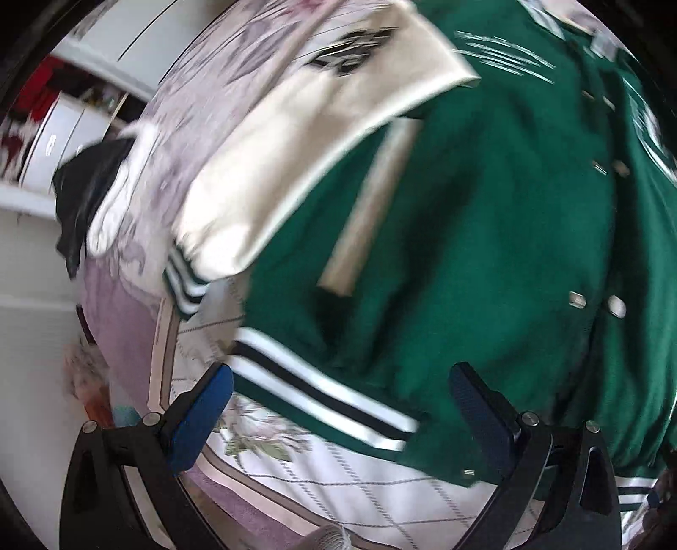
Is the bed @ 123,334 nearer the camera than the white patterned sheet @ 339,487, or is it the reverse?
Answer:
white patterned sheet
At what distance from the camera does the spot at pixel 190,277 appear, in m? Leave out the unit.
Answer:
0.241
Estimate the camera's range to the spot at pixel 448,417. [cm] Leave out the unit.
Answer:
16.5
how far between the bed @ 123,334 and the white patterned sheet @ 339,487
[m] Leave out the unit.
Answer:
0.383
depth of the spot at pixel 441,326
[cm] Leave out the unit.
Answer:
15.8
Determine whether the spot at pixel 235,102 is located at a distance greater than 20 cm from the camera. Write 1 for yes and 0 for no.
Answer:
1
